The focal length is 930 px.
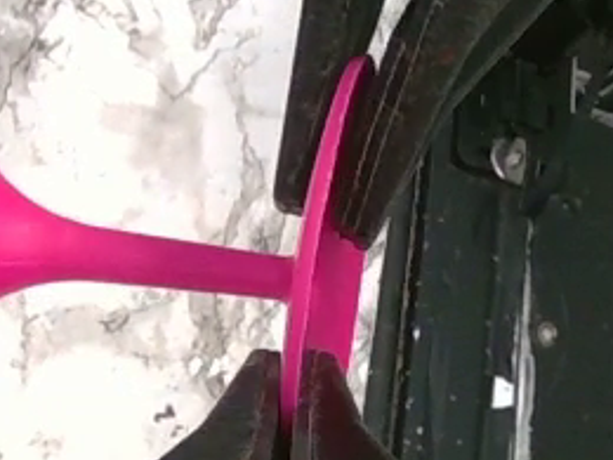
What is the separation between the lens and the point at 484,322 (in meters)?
0.479

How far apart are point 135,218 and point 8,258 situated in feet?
0.933

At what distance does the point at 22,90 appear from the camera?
436 millimetres

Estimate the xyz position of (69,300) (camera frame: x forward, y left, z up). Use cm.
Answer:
(41.3, 10.5, -3.2)

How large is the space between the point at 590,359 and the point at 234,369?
0.196 metres

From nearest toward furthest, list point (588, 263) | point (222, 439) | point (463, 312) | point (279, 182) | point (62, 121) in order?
1. point (222, 439)
2. point (279, 182)
3. point (62, 121)
4. point (463, 312)
5. point (588, 263)

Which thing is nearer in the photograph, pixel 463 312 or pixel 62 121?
pixel 62 121

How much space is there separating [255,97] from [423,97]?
13.61 inches

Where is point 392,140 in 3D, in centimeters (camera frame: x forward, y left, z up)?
(14.1, -1.3, 1.3)

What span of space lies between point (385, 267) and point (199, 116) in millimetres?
120

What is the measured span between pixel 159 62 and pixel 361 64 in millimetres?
341

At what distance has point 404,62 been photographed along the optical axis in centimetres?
13.4

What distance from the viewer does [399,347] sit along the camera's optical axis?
45.9cm

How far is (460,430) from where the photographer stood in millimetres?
456

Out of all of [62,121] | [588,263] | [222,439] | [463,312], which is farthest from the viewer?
[588,263]

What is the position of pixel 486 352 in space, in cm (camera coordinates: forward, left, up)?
(47.4, -9.3, -6.4)

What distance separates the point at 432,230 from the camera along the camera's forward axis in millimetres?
486

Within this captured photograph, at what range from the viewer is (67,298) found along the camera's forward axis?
412 millimetres

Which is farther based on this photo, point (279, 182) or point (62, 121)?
point (62, 121)

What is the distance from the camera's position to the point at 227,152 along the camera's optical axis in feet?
1.511

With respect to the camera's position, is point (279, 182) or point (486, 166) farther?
point (486, 166)

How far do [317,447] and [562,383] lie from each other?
40.5 cm

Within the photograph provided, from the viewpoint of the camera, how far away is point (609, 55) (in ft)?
1.764
